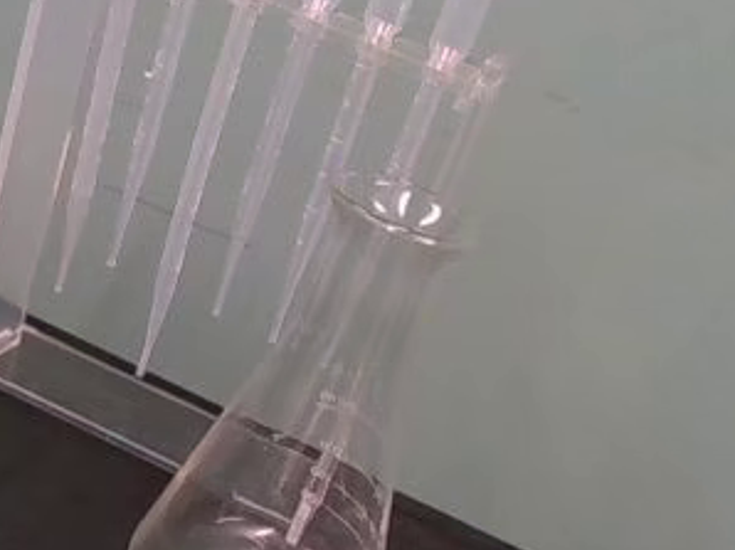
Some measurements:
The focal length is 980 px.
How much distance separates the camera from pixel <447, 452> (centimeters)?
Around 69.5 centimeters.
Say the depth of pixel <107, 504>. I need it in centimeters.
Close to 34.3 centimeters.
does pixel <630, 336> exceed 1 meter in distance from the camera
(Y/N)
N
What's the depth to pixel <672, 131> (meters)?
0.609 meters.
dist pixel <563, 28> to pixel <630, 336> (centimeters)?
The distance is about 19.9 centimeters.
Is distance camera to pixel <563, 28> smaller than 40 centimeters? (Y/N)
N
